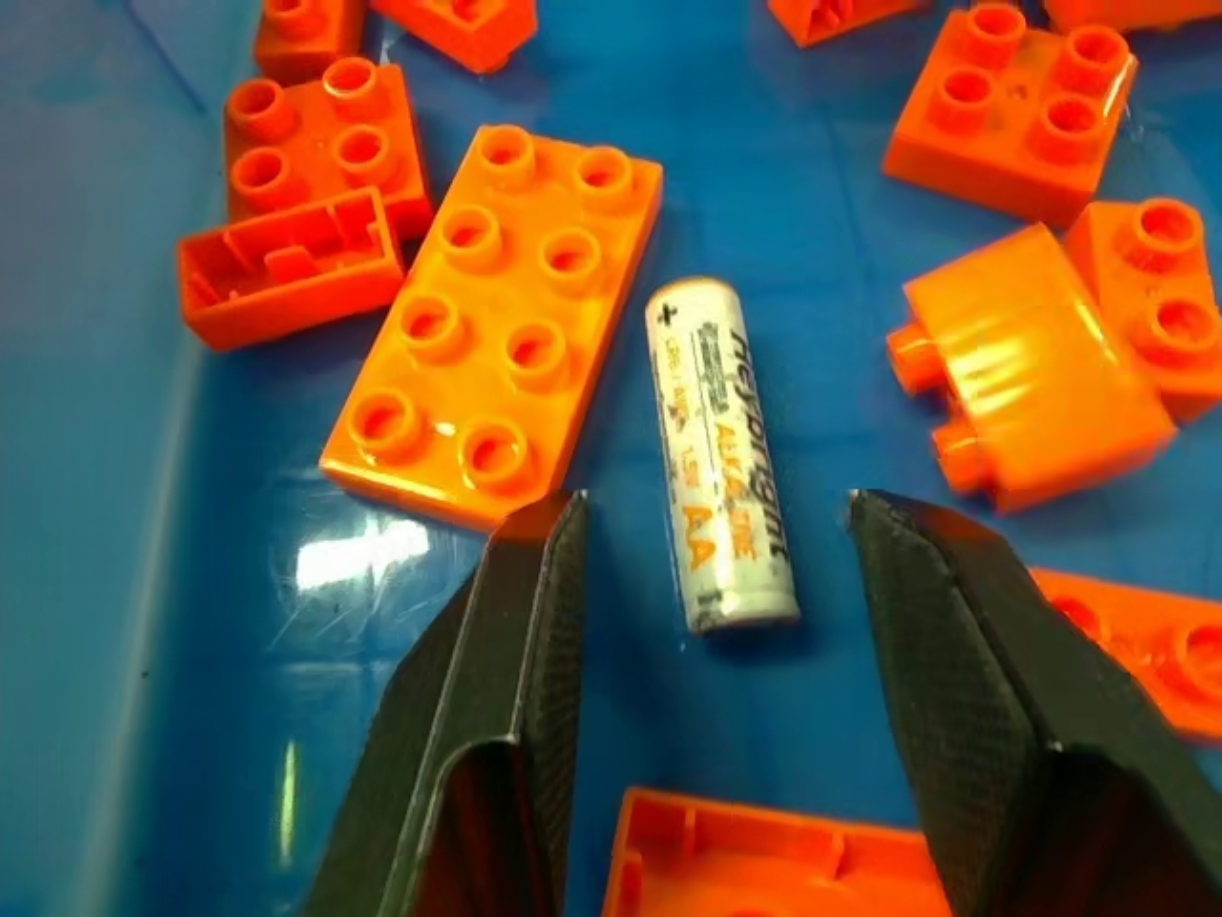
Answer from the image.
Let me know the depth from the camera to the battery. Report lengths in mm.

98

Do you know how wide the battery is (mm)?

14

